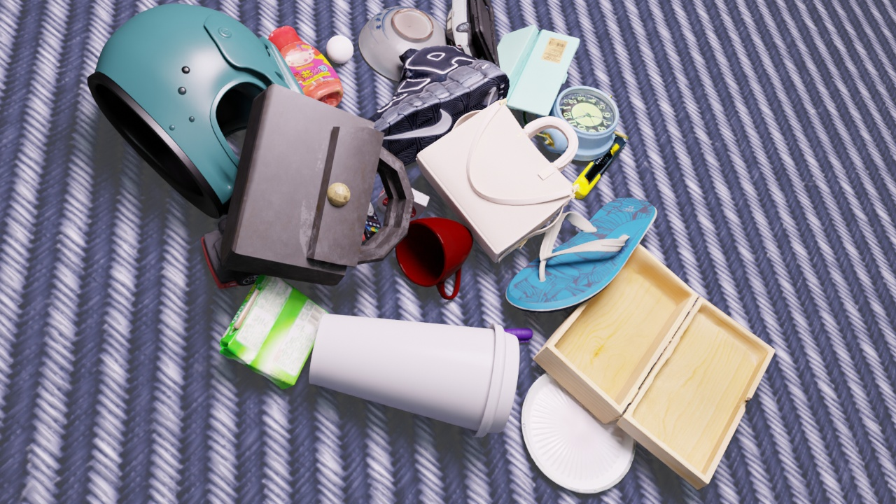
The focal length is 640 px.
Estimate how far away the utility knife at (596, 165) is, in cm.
102.4
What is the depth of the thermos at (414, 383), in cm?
73.7
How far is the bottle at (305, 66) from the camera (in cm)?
92.6
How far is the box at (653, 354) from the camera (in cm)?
85.1
